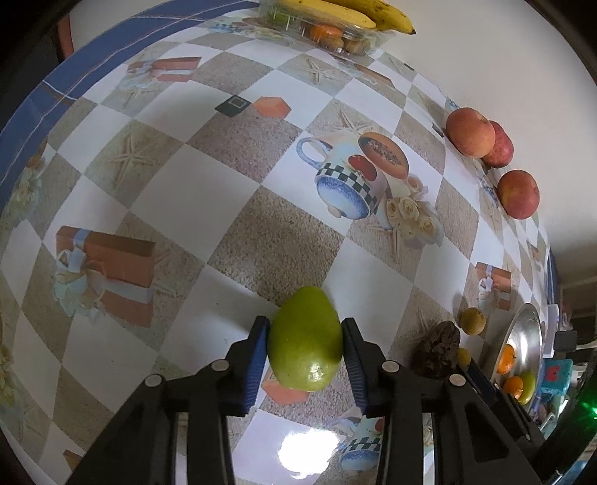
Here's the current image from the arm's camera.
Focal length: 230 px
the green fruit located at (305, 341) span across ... 4 centimeters
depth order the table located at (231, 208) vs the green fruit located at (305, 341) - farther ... the table
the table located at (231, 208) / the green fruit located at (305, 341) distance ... 9 centimeters
